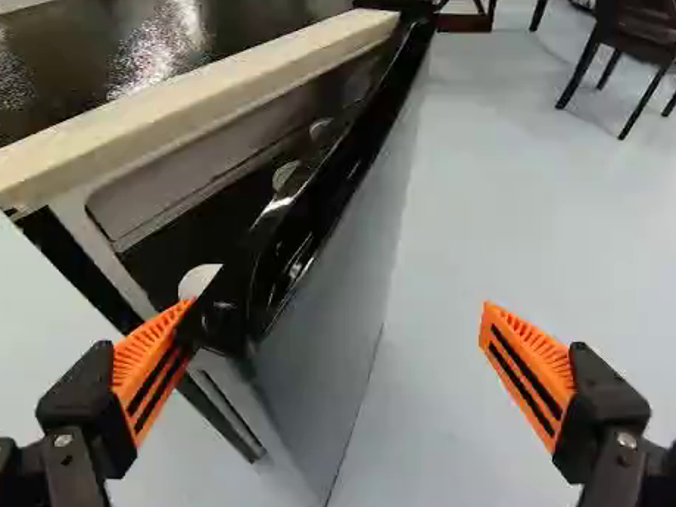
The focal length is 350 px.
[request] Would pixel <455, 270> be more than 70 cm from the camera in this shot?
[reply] Yes
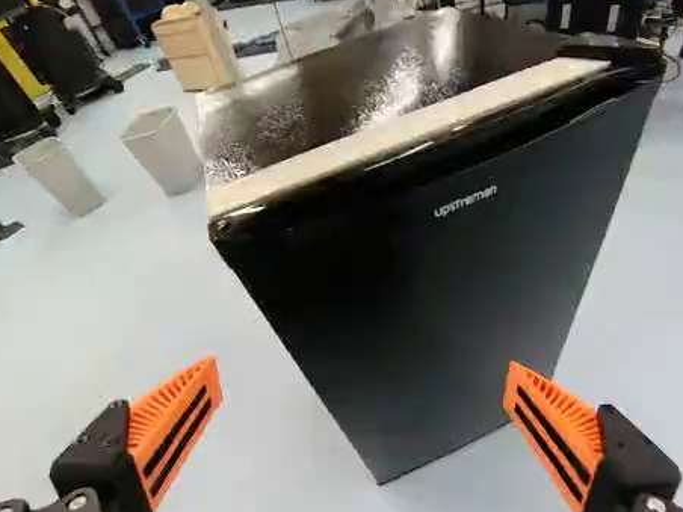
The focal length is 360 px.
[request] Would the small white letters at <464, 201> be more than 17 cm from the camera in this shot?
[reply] Yes
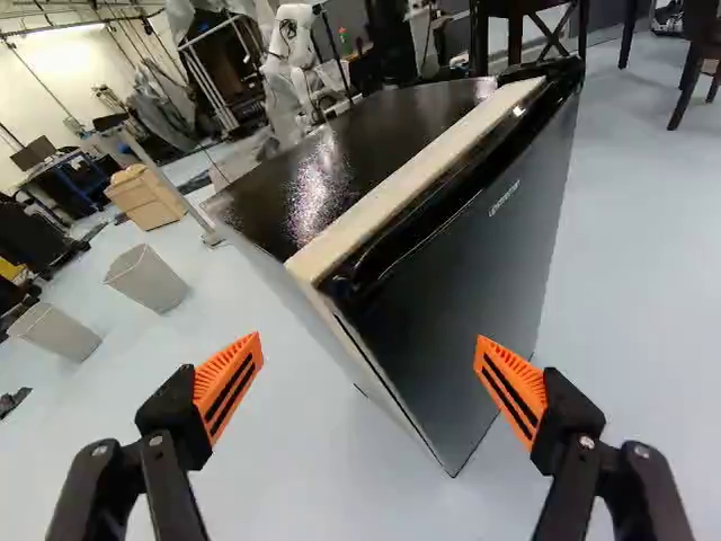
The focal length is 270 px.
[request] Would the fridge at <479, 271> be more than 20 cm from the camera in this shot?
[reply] Yes
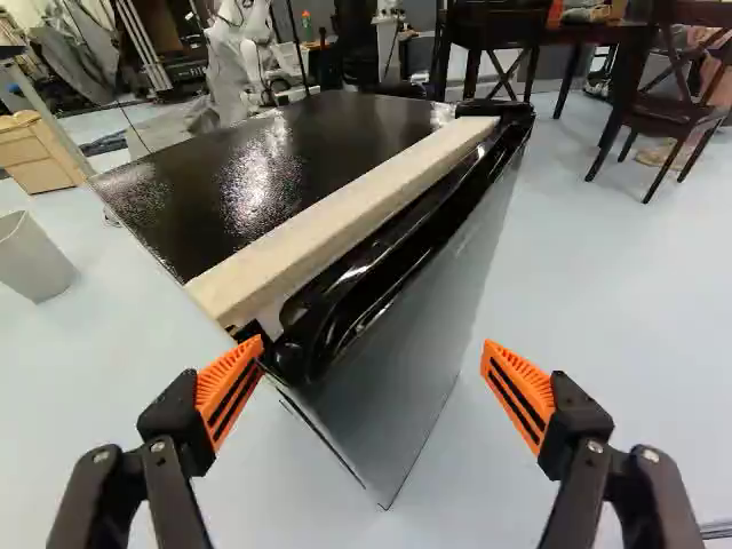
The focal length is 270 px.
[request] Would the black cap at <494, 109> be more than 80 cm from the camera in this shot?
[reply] No
